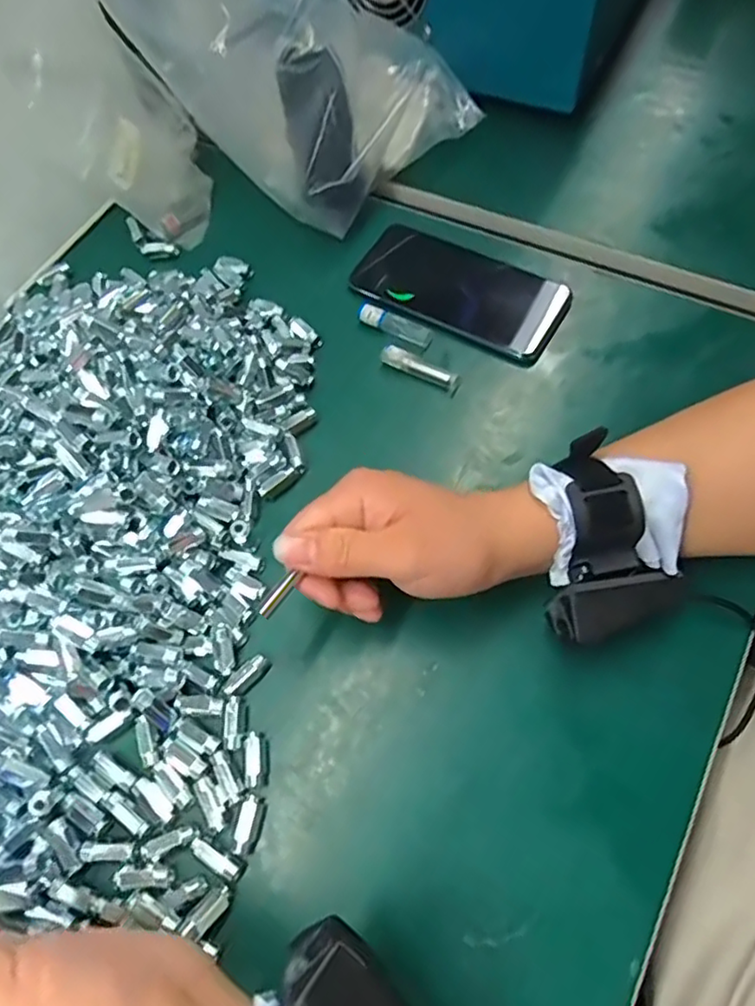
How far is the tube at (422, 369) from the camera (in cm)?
43.0
